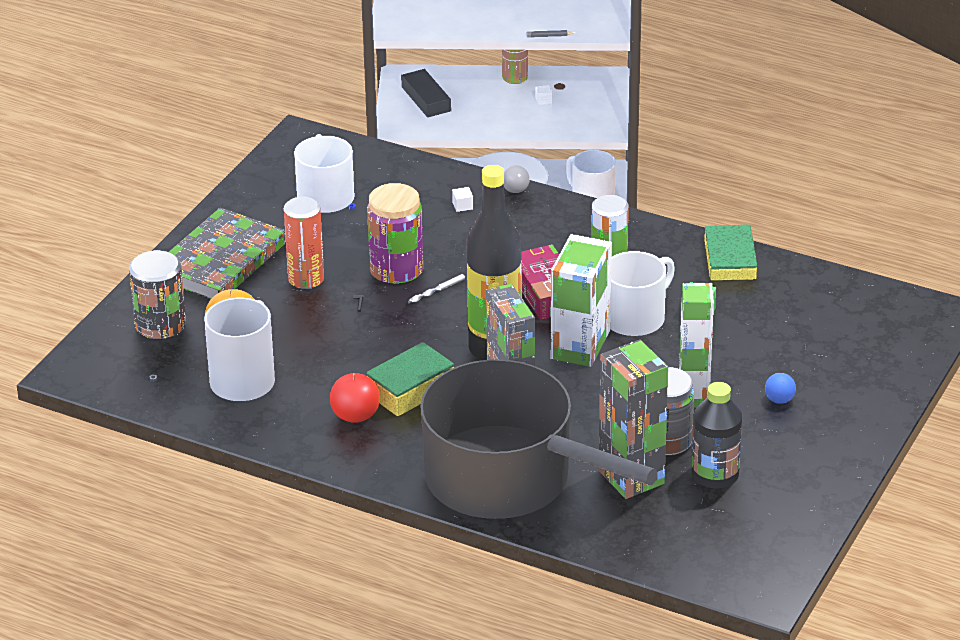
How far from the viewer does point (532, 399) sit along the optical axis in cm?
404.8

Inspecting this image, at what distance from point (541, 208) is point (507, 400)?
533 mm

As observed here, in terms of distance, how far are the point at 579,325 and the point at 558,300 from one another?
1.89 inches

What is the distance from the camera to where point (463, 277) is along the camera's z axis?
4363mm

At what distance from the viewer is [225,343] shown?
4090 millimetres

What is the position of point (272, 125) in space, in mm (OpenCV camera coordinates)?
(-446, -418, 6379)

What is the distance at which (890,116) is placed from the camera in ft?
20.92

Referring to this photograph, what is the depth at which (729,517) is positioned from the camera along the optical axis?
393.8cm

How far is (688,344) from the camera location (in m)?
4.06

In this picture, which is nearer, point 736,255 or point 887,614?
point 736,255

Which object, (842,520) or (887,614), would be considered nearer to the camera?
(842,520)

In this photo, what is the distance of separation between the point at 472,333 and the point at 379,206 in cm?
24.4

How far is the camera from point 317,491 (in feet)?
13.19

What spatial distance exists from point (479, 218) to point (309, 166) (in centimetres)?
45.5

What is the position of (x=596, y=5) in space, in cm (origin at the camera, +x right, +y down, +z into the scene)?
(22.9, -61.9, 584.1)

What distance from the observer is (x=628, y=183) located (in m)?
5.92

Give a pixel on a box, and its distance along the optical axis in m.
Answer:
[633,412], 3.886 m

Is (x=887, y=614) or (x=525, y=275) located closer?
(x=525, y=275)
